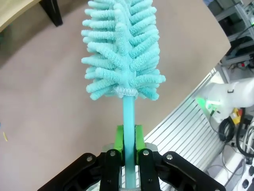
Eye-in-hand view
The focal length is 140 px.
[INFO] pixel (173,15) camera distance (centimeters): 46.1
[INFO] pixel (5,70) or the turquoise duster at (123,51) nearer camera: turquoise duster at (123,51)
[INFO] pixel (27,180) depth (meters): 0.326
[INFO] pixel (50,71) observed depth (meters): 0.357
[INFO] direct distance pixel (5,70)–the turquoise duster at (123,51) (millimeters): 422
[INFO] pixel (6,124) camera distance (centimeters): 31.5
